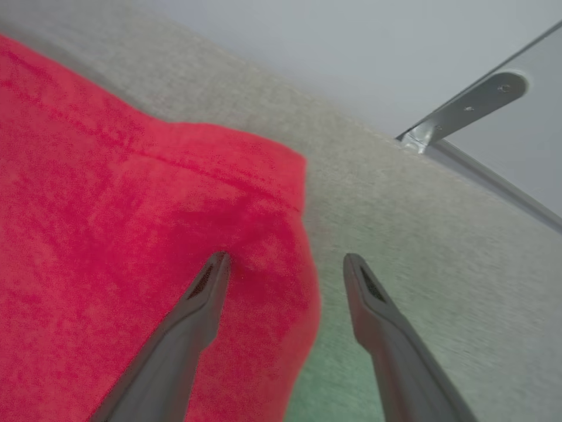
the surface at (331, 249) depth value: 5.9 inches.
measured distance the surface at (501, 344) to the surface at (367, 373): 4.0 inches.
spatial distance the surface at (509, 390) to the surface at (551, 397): 1.7 inches.
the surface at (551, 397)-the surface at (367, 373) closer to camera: The surface at (367, 373).
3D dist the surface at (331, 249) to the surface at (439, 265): 2.7 inches.
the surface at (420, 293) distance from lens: 6.4 inches.
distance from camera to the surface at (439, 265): 6.6 inches.
